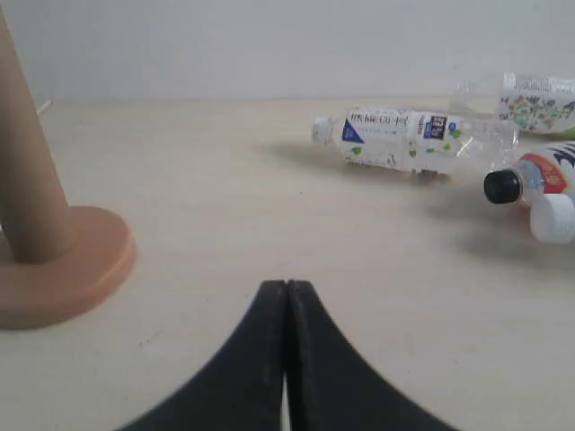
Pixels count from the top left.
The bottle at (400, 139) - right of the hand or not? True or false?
true
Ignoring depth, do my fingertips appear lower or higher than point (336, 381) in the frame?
higher
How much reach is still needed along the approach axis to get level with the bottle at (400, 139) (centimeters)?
35.2
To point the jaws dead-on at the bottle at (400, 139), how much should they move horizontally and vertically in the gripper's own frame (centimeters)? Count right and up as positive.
(11.7, -3.6)
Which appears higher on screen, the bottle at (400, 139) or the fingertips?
the bottle at (400, 139)
